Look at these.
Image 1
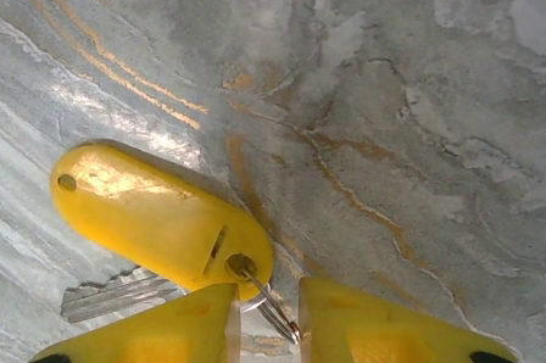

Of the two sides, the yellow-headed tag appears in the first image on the left.
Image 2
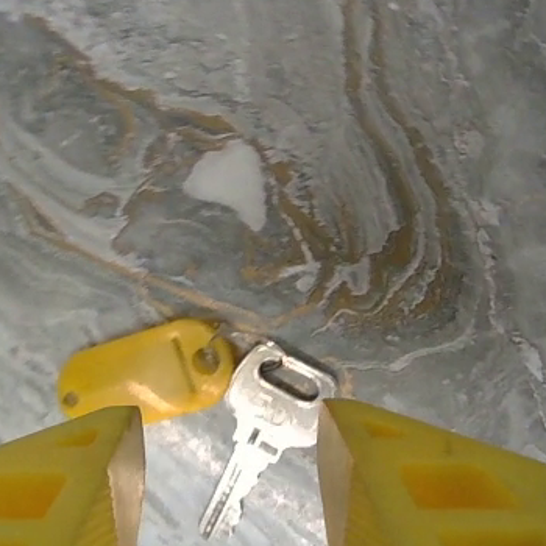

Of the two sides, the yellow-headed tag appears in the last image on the left.
